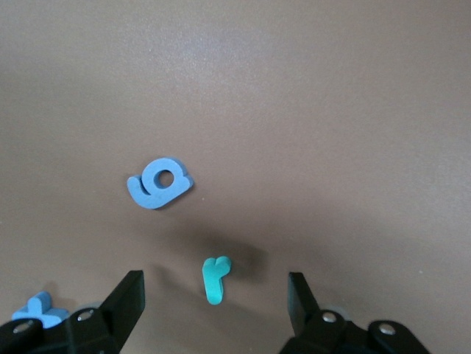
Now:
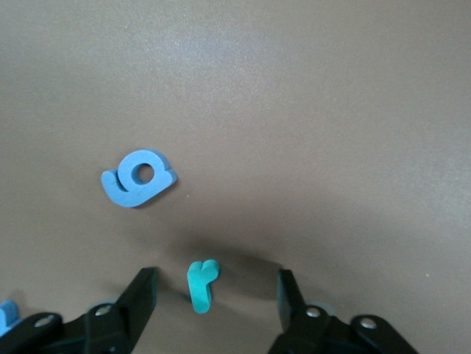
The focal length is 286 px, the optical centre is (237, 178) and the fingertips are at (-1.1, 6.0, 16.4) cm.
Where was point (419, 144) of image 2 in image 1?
[412, 152]
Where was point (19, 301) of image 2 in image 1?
[52, 292]
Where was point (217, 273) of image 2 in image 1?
[229, 268]
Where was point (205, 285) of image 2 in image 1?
[218, 279]
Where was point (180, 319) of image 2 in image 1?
[195, 310]
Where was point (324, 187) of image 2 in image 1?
[326, 191]
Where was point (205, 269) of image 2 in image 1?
[218, 265]
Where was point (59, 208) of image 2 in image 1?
[88, 209]
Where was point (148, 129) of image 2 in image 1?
[168, 139]
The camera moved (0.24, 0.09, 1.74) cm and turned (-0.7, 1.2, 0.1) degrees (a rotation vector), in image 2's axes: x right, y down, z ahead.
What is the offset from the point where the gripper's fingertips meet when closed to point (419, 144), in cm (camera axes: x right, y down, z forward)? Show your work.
Same point in image 1: (412, 152)
Lens distortion: small
Without the rotation = (412, 152) rotated by (0.7, -1.2, -0.1) degrees = (404, 149)
Shift in x = 404 - 419 = -15 px
Pixels from centre = 404 - 237 = 167 px
Depth = (focal length · move right - pixels from centre · move ahead) / shift = (286 · 0.24 - 167 · 1.74) / (-15) = (68.64 - 290.58) / (-15) = -221.94 / (-15) = 14.8 cm
Right of the camera ≈ 9.6 cm
Down from the camera ≈ -1.8 cm
Offset = (right, down, depth) - fingertips = (9.6, -1.8, 14.8) - (-1.1, 6.0, 16.4) = (10.7, -7.8, -1.6) cm
Would the fingertips close on that exact spot? no
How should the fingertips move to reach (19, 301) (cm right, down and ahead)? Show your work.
Same point in image 1: (52, 292)
Lens distortion: small
Without the rotation = (52, 292) rotated by (0.7, -1.2, -0.1) degrees = (45, 290)
Shift in x = 45 - 19 = 26 px
Pixels from centre = 45 - 237 = -192 px
Depth = (focal length · move right - pixels from centre · move ahead) / shift = (286 · 0.24 - (-192) · 1.74) / 26 = (68.64 - (-334.08)) / 26 = 402.72 / 26 = 15.5 cm
Right of the camera ≈ -12.0 cm
Down from the camera ≈ 6.8 cm
Offset = (right, down, depth) - fingertips = (-12.0, 6.8, 15.5) - (-1.1, 6.0, 16.4) = (-10.9, 0.8, -0.9) cm
Would the fingertips close on that exact spot? no
